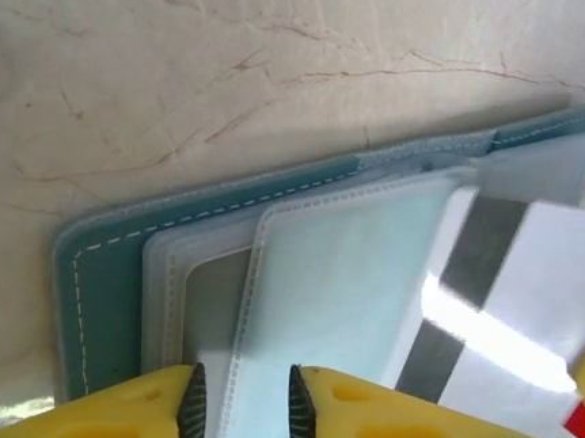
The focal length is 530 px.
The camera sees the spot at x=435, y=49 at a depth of 10.7 centimetres.
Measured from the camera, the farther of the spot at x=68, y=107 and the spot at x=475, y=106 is the spot at x=475, y=106.
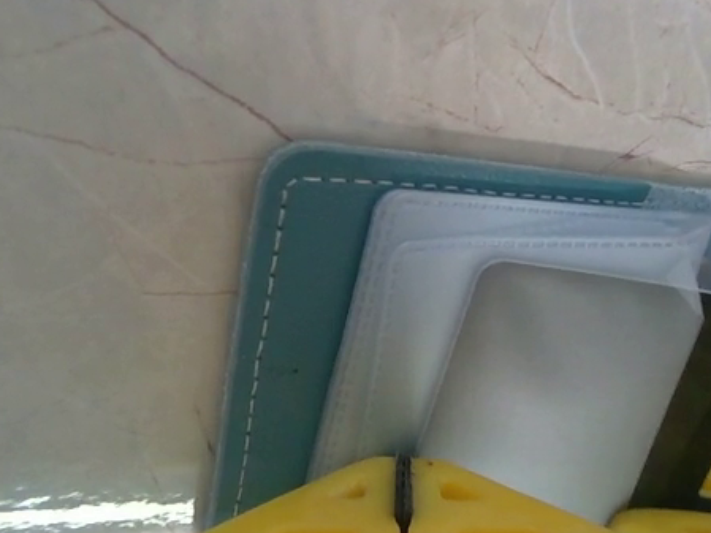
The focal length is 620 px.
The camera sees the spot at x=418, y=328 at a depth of 8.5 centimetres.
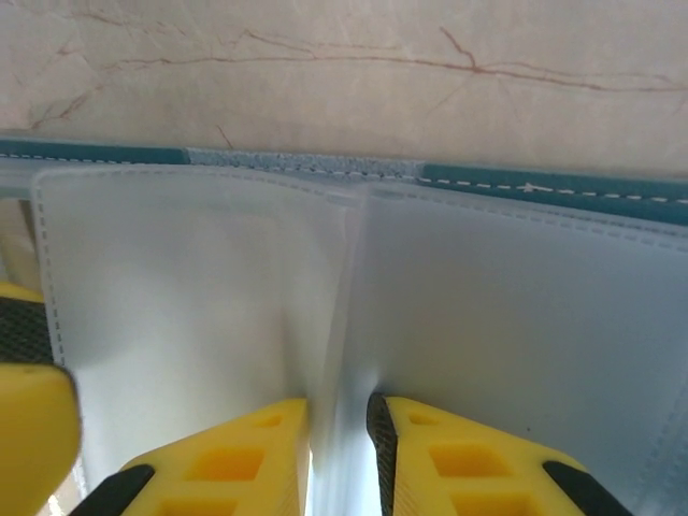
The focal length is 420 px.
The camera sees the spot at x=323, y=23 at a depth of 6.6 centimetres.
